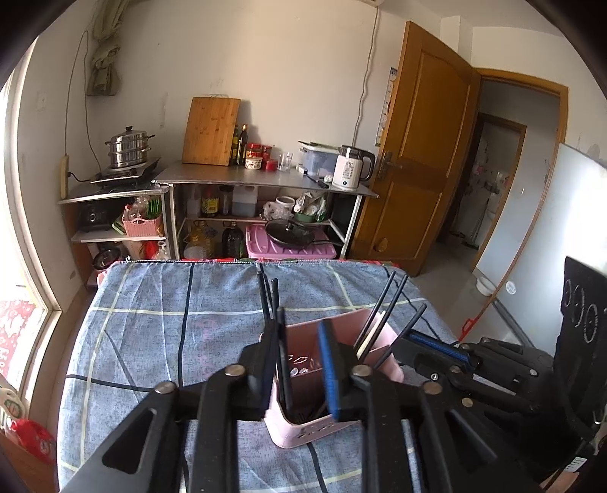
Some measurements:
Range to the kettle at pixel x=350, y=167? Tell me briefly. The kettle at pixel x=350, y=167 sits about 1.13 m away.
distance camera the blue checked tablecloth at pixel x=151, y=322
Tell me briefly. Roughly 0.34 m.
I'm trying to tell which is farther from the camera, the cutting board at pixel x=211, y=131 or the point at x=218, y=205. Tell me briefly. The point at x=218, y=205 is further.
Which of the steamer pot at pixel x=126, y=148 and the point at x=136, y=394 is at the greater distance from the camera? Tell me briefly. I'd go with the steamer pot at pixel x=126, y=148.
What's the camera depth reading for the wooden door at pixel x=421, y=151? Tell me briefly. Somewhere near 1.25 m.
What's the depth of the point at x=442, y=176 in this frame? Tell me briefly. Depth: 1.40 m.
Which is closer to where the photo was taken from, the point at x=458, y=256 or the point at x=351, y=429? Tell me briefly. Closer: the point at x=351, y=429
